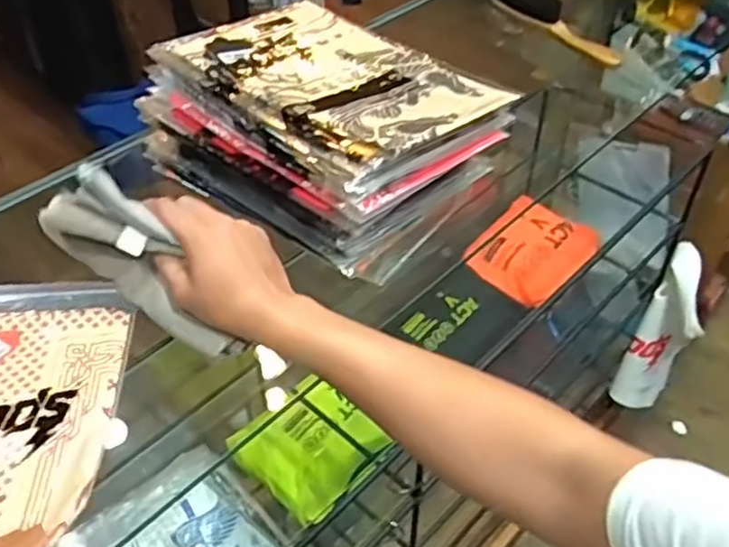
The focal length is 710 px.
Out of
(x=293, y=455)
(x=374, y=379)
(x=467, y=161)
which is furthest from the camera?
(x=293, y=455)

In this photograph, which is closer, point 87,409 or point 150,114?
point 87,409

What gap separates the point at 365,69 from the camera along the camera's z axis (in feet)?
2.312

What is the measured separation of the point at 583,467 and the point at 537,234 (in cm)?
110.1

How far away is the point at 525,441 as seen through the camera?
0.470 meters

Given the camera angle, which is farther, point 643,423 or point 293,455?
point 643,423

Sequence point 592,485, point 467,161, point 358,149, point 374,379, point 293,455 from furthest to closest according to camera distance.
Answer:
1. point 293,455
2. point 467,161
3. point 358,149
4. point 374,379
5. point 592,485

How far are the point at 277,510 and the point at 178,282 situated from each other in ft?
2.258

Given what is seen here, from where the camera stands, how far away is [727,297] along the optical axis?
6.767 ft

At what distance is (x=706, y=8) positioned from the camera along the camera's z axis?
5.509 feet

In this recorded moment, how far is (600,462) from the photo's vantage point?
44.3cm

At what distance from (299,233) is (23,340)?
0.248 m

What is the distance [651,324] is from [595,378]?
1.071 feet

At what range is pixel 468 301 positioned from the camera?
1.366m

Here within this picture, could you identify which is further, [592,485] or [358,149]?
[358,149]

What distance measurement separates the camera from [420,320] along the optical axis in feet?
4.323

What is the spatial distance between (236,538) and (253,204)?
578mm

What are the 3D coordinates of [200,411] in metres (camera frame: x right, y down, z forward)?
(-0.272, 0.227, 1.160)

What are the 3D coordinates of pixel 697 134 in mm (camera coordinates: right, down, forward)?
(691, -289, 1498)

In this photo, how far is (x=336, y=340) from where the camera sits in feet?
1.717

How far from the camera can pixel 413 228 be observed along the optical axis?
2.190 ft

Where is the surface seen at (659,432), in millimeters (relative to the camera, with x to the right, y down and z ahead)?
(764, 414, 1891)

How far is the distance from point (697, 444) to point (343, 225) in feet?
5.293
